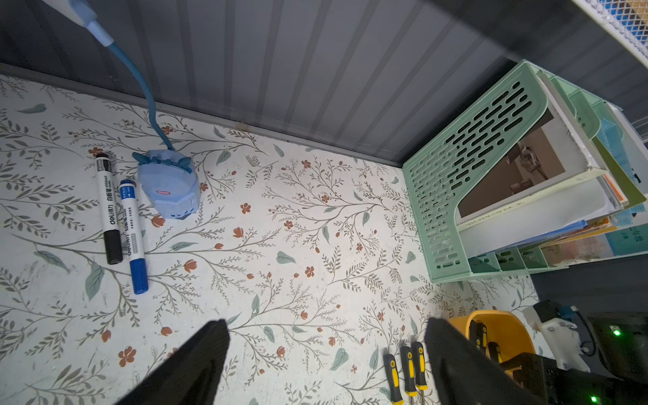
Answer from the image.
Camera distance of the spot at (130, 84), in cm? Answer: roughly 36.9 centimeters
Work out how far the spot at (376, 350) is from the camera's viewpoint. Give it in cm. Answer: roughly 35.4 centimeters
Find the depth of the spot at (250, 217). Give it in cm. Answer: roughly 36.1 centimeters
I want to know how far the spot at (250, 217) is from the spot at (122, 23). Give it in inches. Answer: roughly 11.4 inches
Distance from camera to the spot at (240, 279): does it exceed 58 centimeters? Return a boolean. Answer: false
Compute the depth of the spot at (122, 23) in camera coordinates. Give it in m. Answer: roughly 0.295 meters
